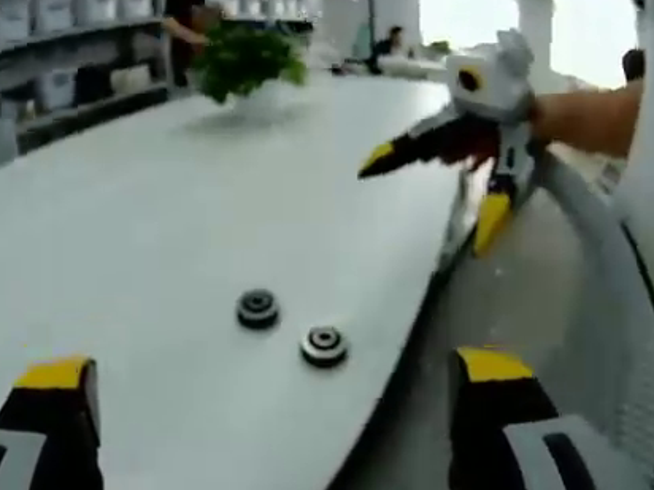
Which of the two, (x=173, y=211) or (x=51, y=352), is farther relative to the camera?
(x=173, y=211)

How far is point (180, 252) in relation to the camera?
48.1 cm

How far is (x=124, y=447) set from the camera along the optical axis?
0.705 ft

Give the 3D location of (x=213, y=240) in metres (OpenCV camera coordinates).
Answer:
(-0.178, -0.006, 0.511)

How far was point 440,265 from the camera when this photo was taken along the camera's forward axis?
1.477 ft

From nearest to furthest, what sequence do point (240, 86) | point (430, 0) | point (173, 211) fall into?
point (173, 211) → point (240, 86) → point (430, 0)

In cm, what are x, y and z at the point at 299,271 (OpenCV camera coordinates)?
(-3.6, 3.6, 44.6)

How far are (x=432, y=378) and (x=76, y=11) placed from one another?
99.04 inches

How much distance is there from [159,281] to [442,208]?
48.6 cm

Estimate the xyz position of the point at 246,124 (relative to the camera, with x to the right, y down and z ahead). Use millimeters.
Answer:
(-298, -459, 1200)

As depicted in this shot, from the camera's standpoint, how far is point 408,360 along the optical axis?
34.3 cm

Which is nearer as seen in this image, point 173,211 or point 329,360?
point 329,360

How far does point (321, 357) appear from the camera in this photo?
30.6cm

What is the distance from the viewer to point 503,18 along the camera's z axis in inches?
137.93

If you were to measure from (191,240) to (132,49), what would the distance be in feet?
7.409

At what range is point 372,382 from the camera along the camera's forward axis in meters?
0.298

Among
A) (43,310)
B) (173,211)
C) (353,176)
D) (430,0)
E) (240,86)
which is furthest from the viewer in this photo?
(430,0)

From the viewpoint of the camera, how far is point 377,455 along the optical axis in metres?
0.251

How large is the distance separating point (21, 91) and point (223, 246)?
79.87 inches

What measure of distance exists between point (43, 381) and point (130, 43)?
8.675ft

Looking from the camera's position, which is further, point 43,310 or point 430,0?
point 430,0

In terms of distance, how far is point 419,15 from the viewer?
13.021 feet

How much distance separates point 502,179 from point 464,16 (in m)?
5.030
